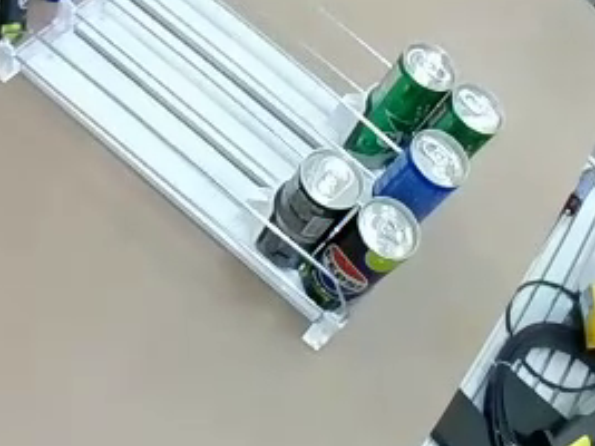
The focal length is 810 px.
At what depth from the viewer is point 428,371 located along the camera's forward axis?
0.71 meters

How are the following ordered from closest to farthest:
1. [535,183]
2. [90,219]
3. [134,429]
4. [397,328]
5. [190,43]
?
[134,429] → [90,219] → [397,328] → [190,43] → [535,183]

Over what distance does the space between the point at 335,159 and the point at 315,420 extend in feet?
0.69

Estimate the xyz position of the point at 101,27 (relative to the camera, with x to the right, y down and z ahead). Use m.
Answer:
(-0.183, -0.187, 0.737)

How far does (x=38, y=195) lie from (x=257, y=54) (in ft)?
0.89

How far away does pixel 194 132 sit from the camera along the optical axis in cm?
72.2

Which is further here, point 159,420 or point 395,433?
point 395,433

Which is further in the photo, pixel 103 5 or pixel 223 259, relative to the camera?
pixel 103 5

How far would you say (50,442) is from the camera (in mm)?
560

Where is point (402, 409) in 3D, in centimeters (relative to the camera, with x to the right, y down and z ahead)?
(9.2, 15.9, 68.0)

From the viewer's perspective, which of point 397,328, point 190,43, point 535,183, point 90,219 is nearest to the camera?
point 90,219

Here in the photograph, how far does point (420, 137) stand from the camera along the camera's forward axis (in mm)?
626

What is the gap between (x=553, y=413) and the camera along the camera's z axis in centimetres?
90.6

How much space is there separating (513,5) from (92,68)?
1.860ft

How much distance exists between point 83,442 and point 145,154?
255 mm

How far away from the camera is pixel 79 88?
698 mm

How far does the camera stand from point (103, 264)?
639 millimetres

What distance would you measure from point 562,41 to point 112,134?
622 millimetres

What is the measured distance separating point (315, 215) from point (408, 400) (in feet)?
0.66

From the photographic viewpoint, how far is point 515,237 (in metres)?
0.82

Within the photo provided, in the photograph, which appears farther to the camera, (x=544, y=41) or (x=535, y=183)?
(x=544, y=41)

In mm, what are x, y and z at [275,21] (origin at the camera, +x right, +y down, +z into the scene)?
(-21, -211, 828)

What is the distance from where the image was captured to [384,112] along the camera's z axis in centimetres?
70.5
